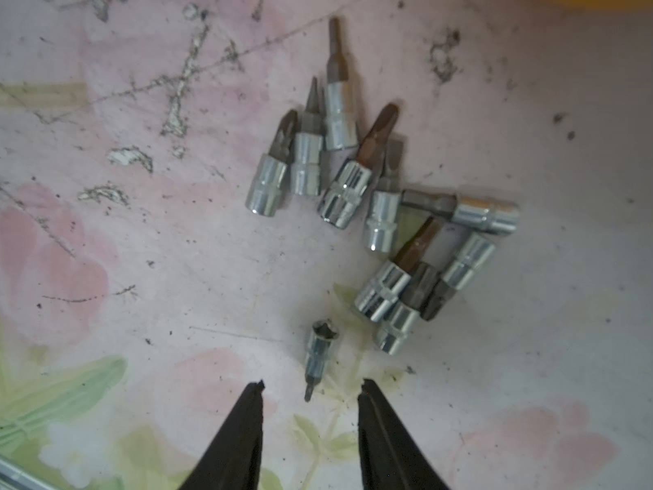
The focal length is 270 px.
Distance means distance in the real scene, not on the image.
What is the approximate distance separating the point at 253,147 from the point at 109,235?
0.228 feet

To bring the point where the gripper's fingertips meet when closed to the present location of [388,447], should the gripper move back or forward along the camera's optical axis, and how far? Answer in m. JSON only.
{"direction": "back", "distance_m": 0.028}

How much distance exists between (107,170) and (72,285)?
0.054m

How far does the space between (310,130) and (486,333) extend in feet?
0.310

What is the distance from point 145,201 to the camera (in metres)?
0.100

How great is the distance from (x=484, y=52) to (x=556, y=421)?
132mm

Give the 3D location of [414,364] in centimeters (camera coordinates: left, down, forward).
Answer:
(-3.5, 4.5, 11.4)

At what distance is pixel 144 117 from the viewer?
0.092 meters

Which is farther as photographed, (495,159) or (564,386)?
(564,386)

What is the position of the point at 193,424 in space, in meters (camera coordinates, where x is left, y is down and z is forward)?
(0.065, 0.081, 0.130)

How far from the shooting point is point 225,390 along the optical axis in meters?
0.123

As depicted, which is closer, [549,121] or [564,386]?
[549,121]

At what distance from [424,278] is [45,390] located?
0.615 feet

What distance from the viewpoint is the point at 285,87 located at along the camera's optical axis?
87 mm

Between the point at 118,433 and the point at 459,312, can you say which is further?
the point at 118,433

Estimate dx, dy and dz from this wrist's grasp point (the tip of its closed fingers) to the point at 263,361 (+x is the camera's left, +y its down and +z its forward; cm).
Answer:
(2.1, -0.2, 2.2)

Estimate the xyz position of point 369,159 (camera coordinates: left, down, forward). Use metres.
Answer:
(-0.013, -0.025, 0.085)

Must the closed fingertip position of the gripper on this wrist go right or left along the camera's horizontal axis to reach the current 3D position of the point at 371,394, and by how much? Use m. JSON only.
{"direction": "right", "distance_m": 0.020}

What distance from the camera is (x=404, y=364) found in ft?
0.376

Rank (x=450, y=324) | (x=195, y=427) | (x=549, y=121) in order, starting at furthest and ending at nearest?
(x=195, y=427) → (x=450, y=324) → (x=549, y=121)

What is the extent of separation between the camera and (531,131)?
8.9 cm

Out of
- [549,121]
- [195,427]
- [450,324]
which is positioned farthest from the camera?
[195,427]

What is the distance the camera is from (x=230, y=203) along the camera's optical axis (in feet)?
0.324

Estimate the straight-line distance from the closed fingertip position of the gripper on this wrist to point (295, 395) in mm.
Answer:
30

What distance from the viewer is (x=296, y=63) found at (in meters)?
0.085

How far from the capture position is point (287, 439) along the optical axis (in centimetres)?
12.9

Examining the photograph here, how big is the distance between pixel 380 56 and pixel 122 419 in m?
0.187
